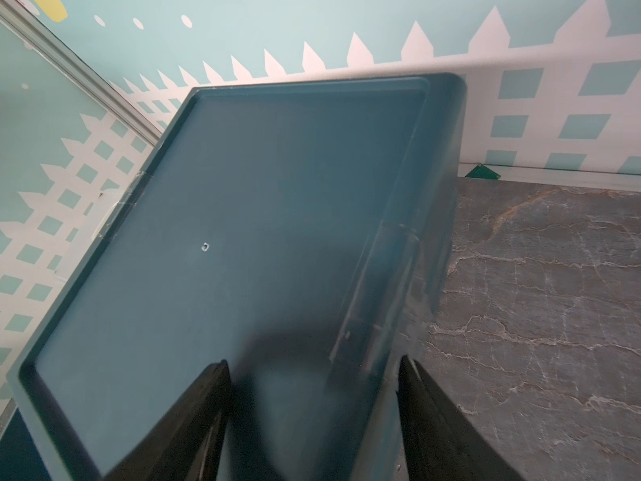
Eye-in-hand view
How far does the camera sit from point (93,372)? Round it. 13 centimetres
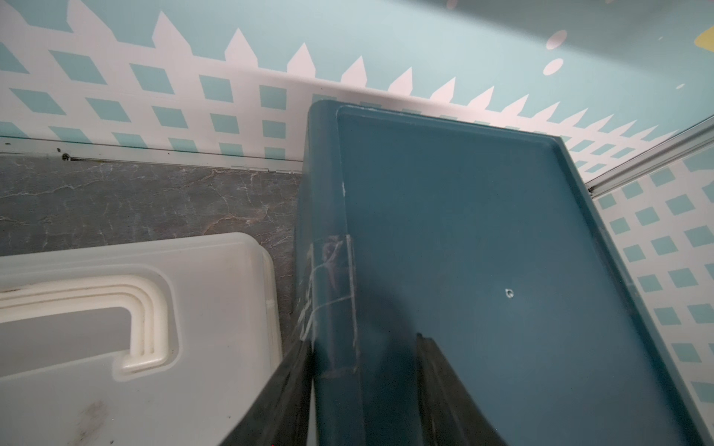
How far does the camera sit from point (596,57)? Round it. 31 centimetres
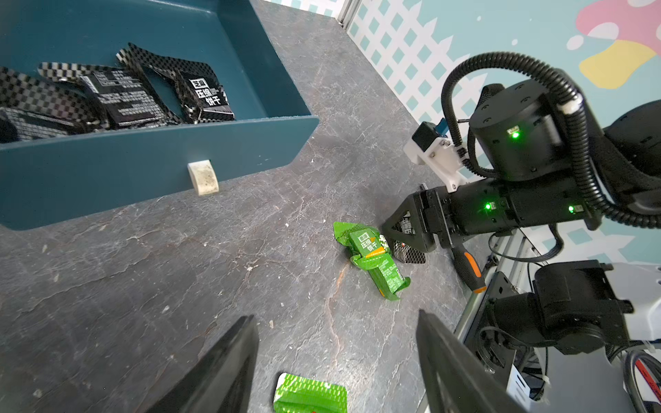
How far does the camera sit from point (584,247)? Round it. 50 centimetres
